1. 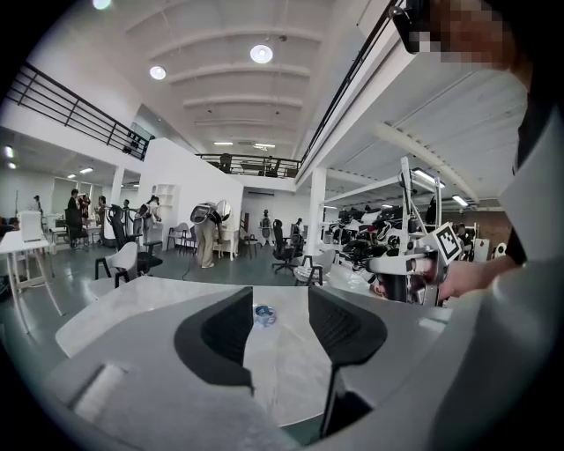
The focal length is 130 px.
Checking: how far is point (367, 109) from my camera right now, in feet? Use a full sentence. Relative to the camera, point (367, 109) sits at a depth of 3.3 ft.
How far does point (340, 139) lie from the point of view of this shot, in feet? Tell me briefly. Point (340, 139) has a depth from the camera of 5.5 ft.
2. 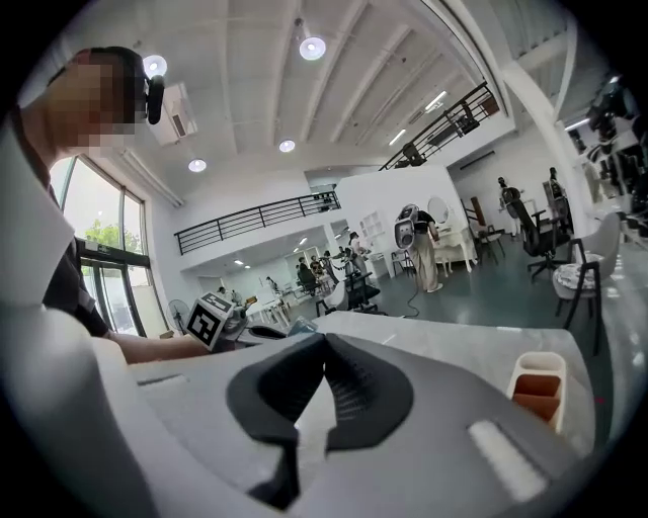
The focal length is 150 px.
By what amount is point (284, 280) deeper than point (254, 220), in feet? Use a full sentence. Seen from the camera, point (284, 280) lies further off than point (254, 220) by about 8.9 ft.
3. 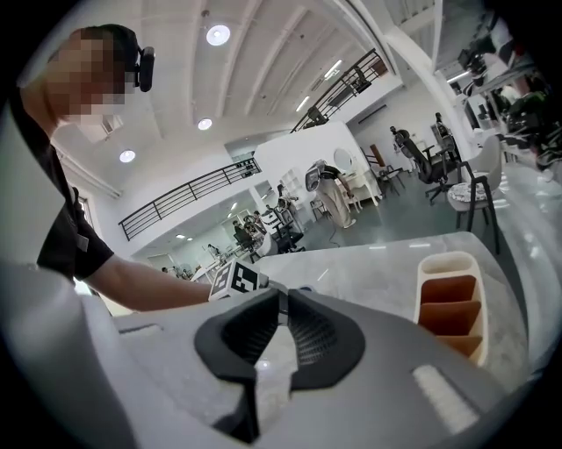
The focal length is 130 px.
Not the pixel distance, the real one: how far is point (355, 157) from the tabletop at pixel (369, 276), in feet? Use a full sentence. The estimated distance from the tabletop at pixel (369, 276) to point (355, 157) is 11.2 ft.
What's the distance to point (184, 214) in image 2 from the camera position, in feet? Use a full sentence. Point (184, 214) in image 2 lies at roughly 14.3 ft from the camera.
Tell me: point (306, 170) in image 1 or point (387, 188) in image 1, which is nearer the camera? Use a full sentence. Between point (306, 170) in image 1 and point (387, 188) in image 1, the one more in the foreground is point (387, 188) in image 1.
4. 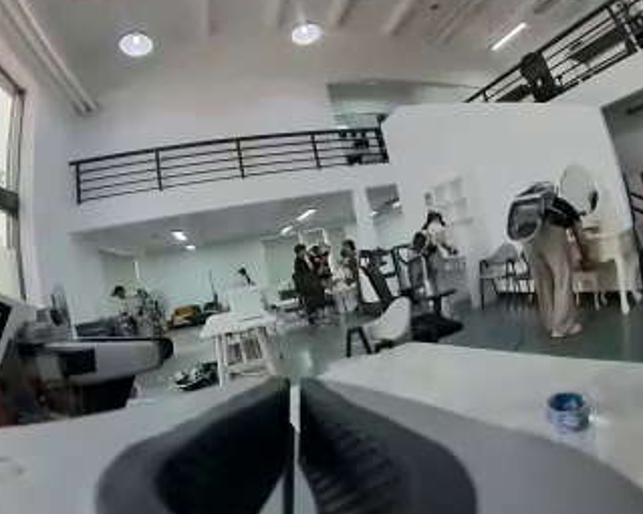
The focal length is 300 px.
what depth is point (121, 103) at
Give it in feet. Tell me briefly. The camera is separated from point (121, 103) by 15.8 ft.
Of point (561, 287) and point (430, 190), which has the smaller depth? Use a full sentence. When point (561, 287) and point (430, 190) are compared by distance to the camera, the closer is point (561, 287).
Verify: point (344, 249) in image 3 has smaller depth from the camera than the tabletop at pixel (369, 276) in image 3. nope
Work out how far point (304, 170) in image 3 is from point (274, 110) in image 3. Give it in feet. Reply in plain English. Straight-line distance, point (304, 170) in image 3 to point (274, 110) in image 3: 18.7 ft.
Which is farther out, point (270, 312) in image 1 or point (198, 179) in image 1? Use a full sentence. Of point (270, 312) in image 1 and point (198, 179) in image 1, the more remote from the camera is point (198, 179) in image 1.
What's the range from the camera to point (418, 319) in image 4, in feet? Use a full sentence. The distance from the camera to point (418, 319) in image 4 is 8.7 ft.
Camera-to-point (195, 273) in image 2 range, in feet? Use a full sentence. The camera is separated from point (195, 273) in image 2 by 16.6 ft.
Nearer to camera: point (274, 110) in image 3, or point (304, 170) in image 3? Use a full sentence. Of point (274, 110) in image 3 and point (304, 170) in image 3, the shallower in depth is point (304, 170) in image 3.
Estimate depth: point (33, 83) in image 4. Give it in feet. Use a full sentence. The estimated depth of point (33, 83) in image 4 from the camera is 10.2 ft.
